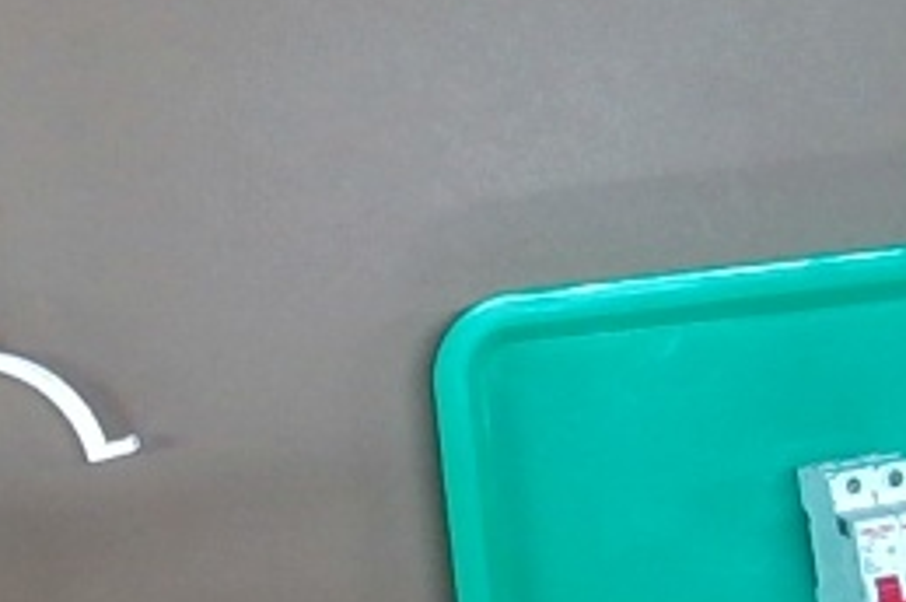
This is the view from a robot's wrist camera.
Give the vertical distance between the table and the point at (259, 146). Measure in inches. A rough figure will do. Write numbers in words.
Zero inches

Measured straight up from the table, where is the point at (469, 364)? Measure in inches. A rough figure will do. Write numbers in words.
One inch

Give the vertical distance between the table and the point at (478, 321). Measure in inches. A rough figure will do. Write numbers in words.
One inch

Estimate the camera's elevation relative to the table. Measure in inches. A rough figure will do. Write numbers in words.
Twenty-four inches

